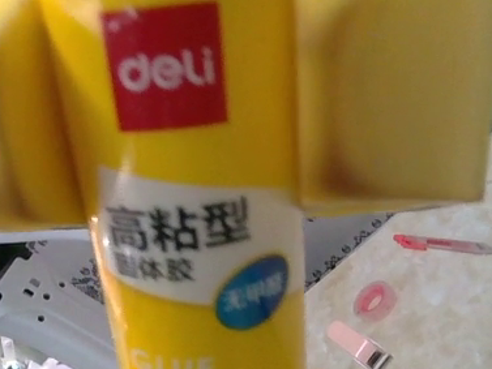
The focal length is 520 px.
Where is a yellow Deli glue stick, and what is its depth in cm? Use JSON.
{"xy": [170, 11], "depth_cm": 4.2}
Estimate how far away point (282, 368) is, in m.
0.061
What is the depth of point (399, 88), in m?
0.047
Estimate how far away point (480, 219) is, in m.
0.537
